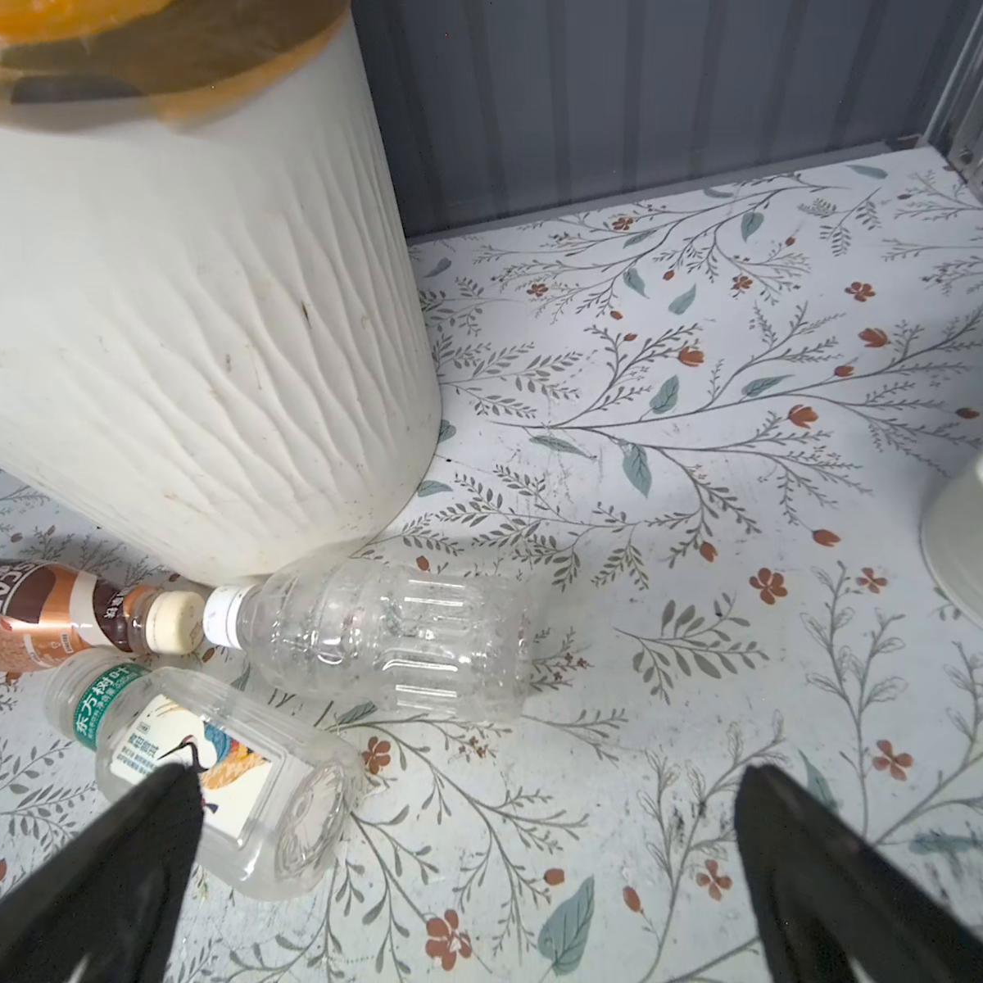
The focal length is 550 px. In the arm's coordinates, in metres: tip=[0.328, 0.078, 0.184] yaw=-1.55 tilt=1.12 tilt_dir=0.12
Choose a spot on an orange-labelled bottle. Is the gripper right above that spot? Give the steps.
Orange-labelled bottle: pixel (9, 616)
Spot straight below the gripper: (543, 865)
Gap right in the image ≈ -0.265 m
Gap up in the image ≈ 0.104 m
Image right, in the arm's axes = (cos(yaw), sin(yaw)) = (cos(-1.55), sin(-1.55)) = (0.021, -1.000)
Image up, in the arm's axes = (-sin(yaw), cos(yaw)) = (1.000, 0.021)
Move = gap right × image right + gap up × image up = -0.265 × (0.021, -1.000) + 0.104 × (1.000, 0.021) = (0.098, 0.267) m
Target = tip + move = (0.328, 0.078) + (0.098, 0.267) = (0.426, 0.345) m
Length of the move = √(0.098² + 0.267²) = 0.284 m
Lined up (within 0.02 m)? 0.284 ≥ 0.02, so no
